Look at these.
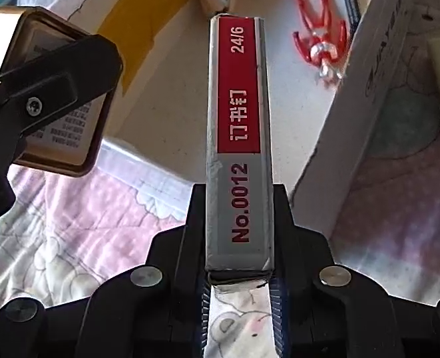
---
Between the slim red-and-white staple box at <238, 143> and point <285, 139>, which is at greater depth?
point <285, 139>
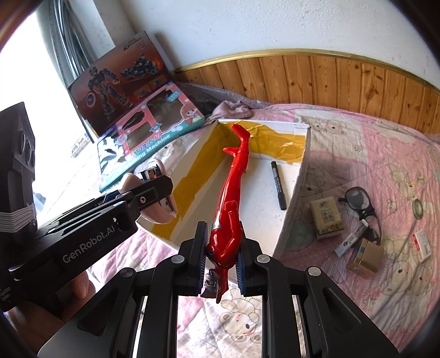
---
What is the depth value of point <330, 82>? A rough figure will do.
40 cm
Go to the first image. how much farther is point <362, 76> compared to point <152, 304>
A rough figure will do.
13 cm
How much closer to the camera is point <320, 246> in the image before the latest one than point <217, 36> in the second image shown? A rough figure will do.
37 cm
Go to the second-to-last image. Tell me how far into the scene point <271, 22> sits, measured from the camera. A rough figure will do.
37 cm
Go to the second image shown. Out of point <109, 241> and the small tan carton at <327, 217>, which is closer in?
point <109, 241>
